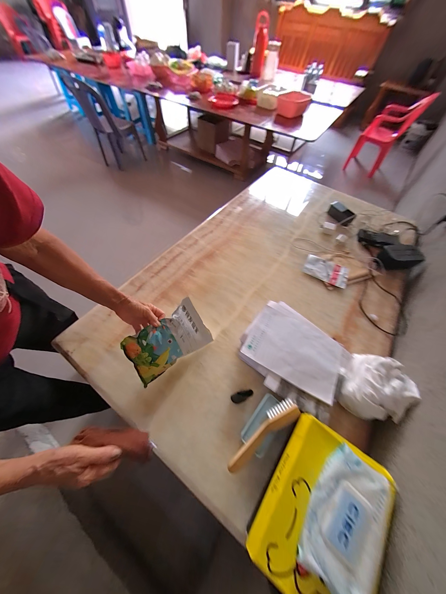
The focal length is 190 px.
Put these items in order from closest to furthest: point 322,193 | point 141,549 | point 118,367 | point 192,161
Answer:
point 118,367 < point 141,549 < point 322,193 < point 192,161

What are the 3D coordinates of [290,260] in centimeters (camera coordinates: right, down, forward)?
(29.0, -15.8, 81.5)

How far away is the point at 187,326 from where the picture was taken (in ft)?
1.710

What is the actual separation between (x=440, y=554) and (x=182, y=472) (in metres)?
0.443

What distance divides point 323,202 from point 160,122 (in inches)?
84.92

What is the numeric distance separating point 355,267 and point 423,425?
572mm

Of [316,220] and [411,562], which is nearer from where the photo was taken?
[411,562]

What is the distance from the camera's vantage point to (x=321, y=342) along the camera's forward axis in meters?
0.580

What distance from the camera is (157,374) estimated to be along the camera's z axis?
0.508m

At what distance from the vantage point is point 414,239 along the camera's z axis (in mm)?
956

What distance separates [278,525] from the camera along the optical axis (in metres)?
0.338

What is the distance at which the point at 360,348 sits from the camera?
629mm

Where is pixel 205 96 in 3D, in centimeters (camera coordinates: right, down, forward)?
(-16.7, -187.2, 176.9)

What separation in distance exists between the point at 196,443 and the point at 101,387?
0.969 ft

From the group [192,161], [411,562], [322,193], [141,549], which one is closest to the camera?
[411,562]

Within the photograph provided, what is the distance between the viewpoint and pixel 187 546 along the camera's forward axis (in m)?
0.702

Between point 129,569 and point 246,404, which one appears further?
point 129,569

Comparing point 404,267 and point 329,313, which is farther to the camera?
point 404,267

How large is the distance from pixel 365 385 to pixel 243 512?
407mm

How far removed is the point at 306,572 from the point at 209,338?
18.12 inches

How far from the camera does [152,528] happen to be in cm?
72.7

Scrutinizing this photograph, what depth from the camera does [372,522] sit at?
32.9cm

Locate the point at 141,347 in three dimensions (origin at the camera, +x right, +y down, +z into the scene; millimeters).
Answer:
(-202, 125, 470)
